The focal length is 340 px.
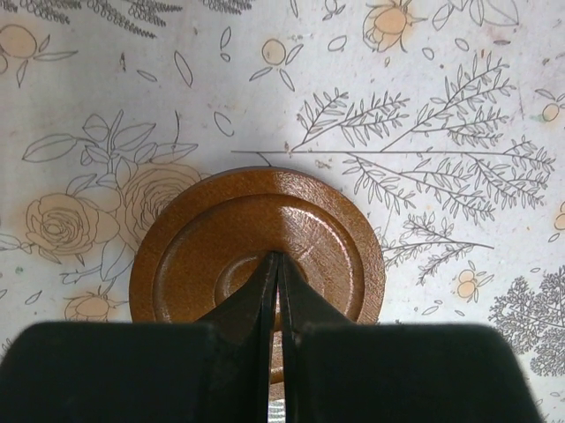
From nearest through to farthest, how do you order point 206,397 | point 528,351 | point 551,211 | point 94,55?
point 206,397
point 94,55
point 551,211
point 528,351

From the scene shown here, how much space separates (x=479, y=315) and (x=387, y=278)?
0.204 feet

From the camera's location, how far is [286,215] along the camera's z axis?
141 millimetres

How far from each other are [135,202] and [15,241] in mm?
49

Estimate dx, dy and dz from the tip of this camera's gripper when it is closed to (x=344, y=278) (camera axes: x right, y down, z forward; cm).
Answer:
(3.1, 1.0, 0.5)

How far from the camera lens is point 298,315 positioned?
0.080 m

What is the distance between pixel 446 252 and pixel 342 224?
0.062 meters

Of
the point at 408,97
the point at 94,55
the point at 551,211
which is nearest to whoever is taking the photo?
the point at 94,55

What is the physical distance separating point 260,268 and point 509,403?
0.310 ft

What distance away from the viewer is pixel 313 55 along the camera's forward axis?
0.134m

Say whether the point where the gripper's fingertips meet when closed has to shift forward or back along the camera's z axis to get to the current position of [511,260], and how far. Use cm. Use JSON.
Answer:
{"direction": "forward", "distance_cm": 2.8}

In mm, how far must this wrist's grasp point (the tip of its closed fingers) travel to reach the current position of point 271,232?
14

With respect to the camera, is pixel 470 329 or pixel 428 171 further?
pixel 428 171

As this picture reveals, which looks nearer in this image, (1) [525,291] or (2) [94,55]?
(2) [94,55]

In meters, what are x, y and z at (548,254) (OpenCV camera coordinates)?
(0.140, 0.020, 0.180)

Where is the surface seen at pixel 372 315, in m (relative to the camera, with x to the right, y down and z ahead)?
(0.042, 0.047, 0.162)

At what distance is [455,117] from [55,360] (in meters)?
0.164

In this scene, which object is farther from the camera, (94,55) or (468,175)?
(468,175)

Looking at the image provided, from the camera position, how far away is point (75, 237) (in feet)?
0.452

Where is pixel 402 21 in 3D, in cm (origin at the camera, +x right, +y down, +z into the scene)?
(4.7, -7.8, 13.6)

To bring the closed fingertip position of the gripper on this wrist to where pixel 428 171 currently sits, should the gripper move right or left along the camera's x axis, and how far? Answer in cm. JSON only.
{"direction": "right", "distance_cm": 6.9}

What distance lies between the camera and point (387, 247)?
0.163 m

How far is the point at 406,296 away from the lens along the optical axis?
0.173 meters

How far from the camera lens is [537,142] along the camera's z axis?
0.528ft

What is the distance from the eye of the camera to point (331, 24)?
0.433 feet

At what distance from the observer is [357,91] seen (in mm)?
141
